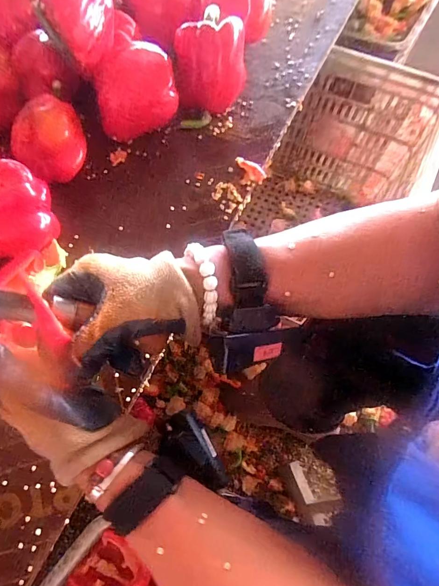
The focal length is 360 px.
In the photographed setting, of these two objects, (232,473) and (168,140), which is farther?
(232,473)

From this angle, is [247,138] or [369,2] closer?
[247,138]

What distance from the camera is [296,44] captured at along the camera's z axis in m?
0.619

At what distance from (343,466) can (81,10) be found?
1.853 ft

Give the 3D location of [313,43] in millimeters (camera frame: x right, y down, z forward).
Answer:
(123, -340, 623)

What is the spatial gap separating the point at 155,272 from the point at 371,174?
31.78 inches

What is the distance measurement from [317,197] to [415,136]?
215 mm

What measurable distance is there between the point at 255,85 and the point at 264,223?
1.266 ft

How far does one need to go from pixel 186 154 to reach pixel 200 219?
10.1 cm

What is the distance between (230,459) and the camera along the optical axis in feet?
2.185

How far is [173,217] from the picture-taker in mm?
474

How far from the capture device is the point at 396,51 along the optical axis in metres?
0.827

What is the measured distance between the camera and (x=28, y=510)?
29.5 cm

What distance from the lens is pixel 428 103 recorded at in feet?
2.640

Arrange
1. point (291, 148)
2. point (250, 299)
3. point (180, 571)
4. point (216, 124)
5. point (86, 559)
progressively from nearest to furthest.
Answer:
1. point (180, 571)
2. point (250, 299)
3. point (86, 559)
4. point (216, 124)
5. point (291, 148)

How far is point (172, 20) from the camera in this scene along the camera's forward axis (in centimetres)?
56.4

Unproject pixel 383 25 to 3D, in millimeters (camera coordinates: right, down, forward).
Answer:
(285, -471, 833)

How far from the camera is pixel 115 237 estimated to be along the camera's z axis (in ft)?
1.498

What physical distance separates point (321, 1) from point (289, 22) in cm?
6.3

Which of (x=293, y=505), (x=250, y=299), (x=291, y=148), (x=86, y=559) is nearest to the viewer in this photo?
(x=250, y=299)

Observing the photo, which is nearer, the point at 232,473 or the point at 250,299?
the point at 250,299

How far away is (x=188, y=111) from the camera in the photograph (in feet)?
1.790

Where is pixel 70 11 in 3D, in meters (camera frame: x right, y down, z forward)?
(-0.160, -0.281, 0.419)
